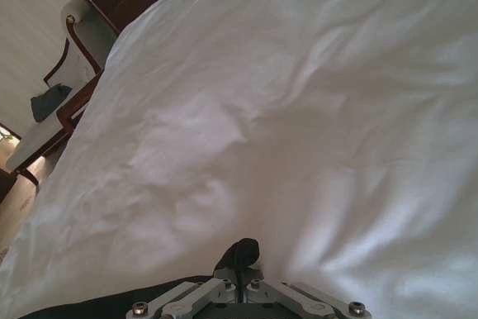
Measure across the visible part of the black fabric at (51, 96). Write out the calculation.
True size ≈ 44.0 cm
Endpoints: (33, 112), (64, 86)
Size in pixels = √((64 - 33)² + (112 - 86)²) = 40 px
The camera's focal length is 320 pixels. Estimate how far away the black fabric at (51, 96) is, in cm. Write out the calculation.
Distance from the camera = focal length × true size / size in pixels = 320 × 44.0 / 40 = 352.0 cm
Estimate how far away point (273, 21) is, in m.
0.47
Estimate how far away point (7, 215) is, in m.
3.62
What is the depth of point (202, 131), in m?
0.43
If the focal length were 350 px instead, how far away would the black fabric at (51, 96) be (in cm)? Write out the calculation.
Distance from the camera = focal length × true size / size in pixels = 350 × 44.0 / 40 = 385.0 cm
